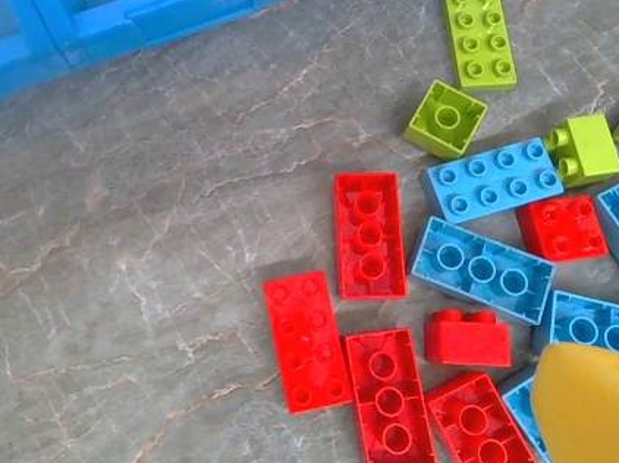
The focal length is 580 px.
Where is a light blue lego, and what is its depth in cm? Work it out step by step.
Pixel: (508, 176)
Opposite edges: (429, 200), (552, 164)
Span in the image = √((552 − 429)² + (200 − 164)²) = 128 px
Physical span ≈ 6.7 cm
Depth = focal length × physical span / span in the image = 580 × 6.7 / 128 = 30.4 cm
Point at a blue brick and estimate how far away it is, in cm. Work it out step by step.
Pixel: (467, 264)
Opposite edges: (472, 300), (494, 242)
Span in the image = √((494 − 472)² + (300 − 242)²) = 62 px
Physical span ≈ 3.2 cm
Depth = focal length × physical span / span in the image = 580 × 3.2 / 62 = 29.9 cm
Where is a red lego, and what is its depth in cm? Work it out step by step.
Pixel: (368, 219)
Opposite edges: (365, 173), (373, 297)
Span in the image = √((373 − 365)² + (297 − 173)²) = 124 px
Physical span ≈ 6.4 cm
Depth = focal length × physical span / span in the image = 580 × 6.4 / 124 = 29.9 cm
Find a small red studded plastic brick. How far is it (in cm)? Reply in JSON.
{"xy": [483, 438], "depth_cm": 26.2}
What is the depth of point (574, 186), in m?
0.310
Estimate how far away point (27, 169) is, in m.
0.339
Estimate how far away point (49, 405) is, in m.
0.299
